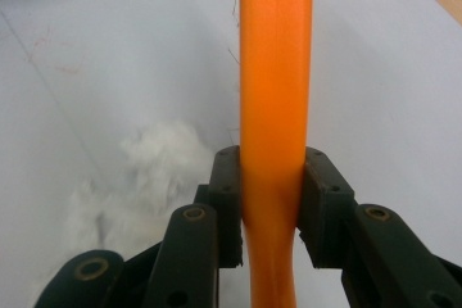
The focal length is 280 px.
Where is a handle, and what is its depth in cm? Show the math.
Location: (274, 128)
Endpoints: (240, 153), (304, 154)
Apparent span = √((304 − 240)² + (154 − 153)²) = 64 px
Real span ≈ 2.1 cm
Distance = focal length × real span ÷ apparent span = 280 × 2.1 ÷ 64 = 9.2 cm
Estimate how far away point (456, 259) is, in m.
0.187
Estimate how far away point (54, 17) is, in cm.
23.1
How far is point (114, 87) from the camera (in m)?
0.217
